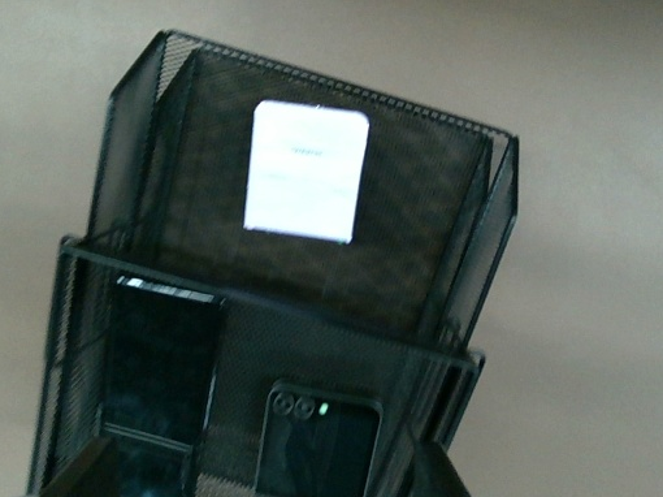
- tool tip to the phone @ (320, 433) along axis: 26.5 cm
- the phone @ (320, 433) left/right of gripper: right
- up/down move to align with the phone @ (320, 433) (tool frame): down 11.5 cm
